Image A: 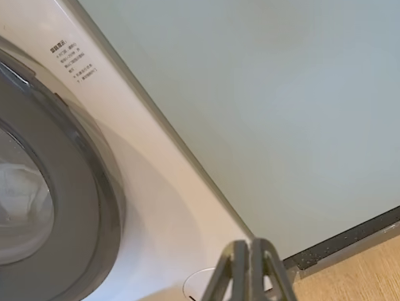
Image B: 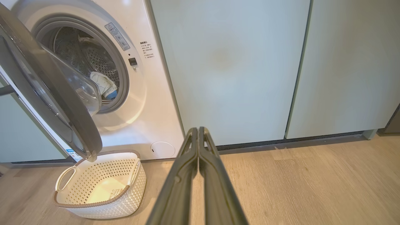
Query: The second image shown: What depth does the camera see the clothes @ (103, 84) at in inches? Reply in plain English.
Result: The camera sees the clothes @ (103, 84) at a depth of 27.1 inches.
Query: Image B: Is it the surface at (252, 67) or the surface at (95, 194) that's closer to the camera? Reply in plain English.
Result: When the surface at (252, 67) and the surface at (95, 194) are compared by distance to the camera, the closer is the surface at (252, 67).
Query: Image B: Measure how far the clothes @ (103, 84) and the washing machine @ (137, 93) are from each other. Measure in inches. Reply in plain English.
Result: Taking depth into account, the clothes @ (103, 84) and the washing machine @ (137, 93) are 10.0 inches apart.
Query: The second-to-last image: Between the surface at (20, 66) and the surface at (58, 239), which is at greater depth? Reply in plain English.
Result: Seen from the camera, of the surface at (20, 66) and the surface at (58, 239) the further one is the surface at (58, 239).
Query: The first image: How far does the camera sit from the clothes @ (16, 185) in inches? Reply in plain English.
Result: The distance from the camera to the clothes @ (16, 185) comes out to 23.1 inches.
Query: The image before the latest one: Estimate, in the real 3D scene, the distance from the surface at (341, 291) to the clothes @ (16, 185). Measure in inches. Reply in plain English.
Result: distance from the surface at (341, 291) to the clothes @ (16, 185) is roughly 21.2 inches
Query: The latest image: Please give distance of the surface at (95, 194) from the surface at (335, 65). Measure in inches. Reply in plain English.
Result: distance from the surface at (95, 194) to the surface at (335, 65) is roughly 41.6 inches
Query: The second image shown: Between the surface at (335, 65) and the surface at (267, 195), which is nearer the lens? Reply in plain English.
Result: For the surface at (267, 195) versus the surface at (335, 65), closer to the camera is the surface at (335, 65).
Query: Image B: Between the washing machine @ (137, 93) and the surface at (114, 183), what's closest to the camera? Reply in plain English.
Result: Of the washing machine @ (137, 93) and the surface at (114, 183), the one in front from the camera's view is the washing machine @ (137, 93).
